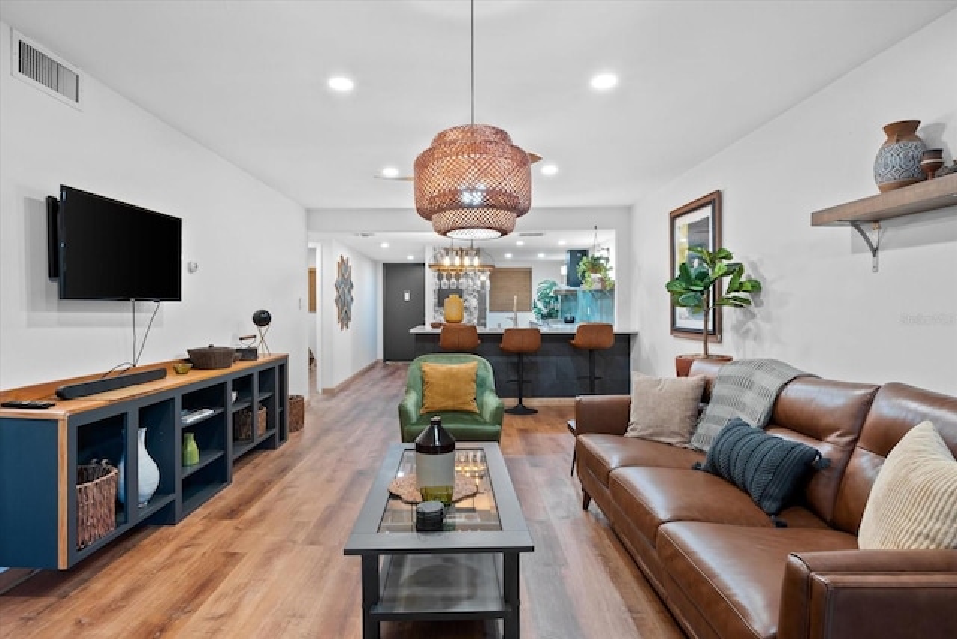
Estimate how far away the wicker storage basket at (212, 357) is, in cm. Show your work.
Opposite edges: (188, 357), (235, 357)
Physical size ≈ 32.4 cm
Size in pixels = 235 - 188 = 47 px
Focal length ≈ 510 px
Depth = focal length * physical size / size in pixels = 510 * 32.4 / 47 = 351.6 cm
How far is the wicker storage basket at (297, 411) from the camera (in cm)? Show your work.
Opposite edges: (296, 394), (296, 432)
Physical size ≈ 37.3 cm
Size in pixels = 432 - 394 = 38 px
Depth = focal length * physical size / size in pixels = 510 * 37.3 / 38 = 500.6 cm
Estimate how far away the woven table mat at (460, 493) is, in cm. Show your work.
Opposite edges: (388, 489), (478, 489)
Physical size ≈ 38.0 cm
Size in pixels = 478 - 388 = 90 px
Depth = focal length * physical size / size in pixels = 510 * 38.0 / 90 = 215.3 cm
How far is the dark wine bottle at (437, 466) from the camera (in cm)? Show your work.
Opposite edges: (435, 416), (434, 501)
Physical size ≈ 33.4 cm
Size in pixels = sqrt((435 - 434)^2 + (501 - 416)^2) = 85 px
Depth = focal length * physical size / size in pixels = 510 * 33.4 / 85 = 200.4 cm
